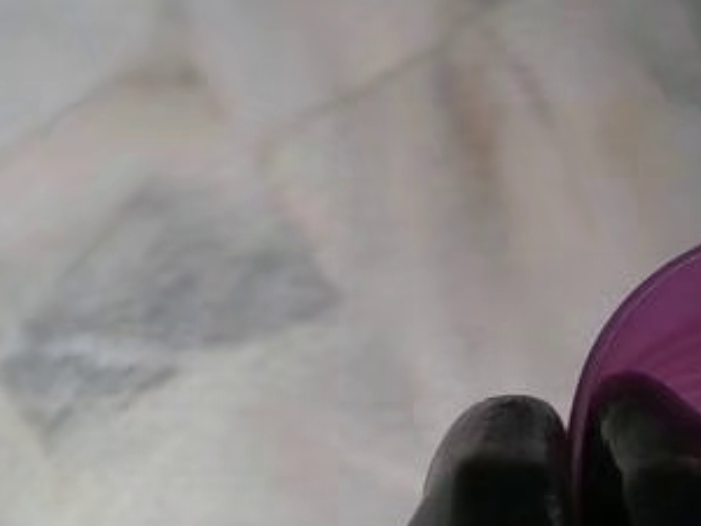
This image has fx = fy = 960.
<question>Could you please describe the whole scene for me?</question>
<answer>Most of the view is a pale, slightly blurry surface that looks like stone, with a grey patch on the left and thin lines running across it. In the lower right corner, two dark gripper fingertips are next to the curved edge of a purple object, which is only partly in view.</answer>
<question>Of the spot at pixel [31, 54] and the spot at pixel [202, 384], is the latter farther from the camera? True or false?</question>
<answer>False</answer>
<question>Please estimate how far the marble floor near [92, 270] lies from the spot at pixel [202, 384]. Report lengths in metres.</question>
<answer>0.139 m</answer>
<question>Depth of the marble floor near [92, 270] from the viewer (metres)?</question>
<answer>0.804 m</answer>
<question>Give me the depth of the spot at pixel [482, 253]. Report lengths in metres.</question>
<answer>0.739 m</answer>
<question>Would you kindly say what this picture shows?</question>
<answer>The picture shows a pale, marble-like surface with grey and brownish markings, with dark gripper fingers and part of a rounded purple object at the lower right.</answer>
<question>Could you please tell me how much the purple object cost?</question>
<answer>I'm sorry, but the price of the purple object can't be told from a photo.</answer>
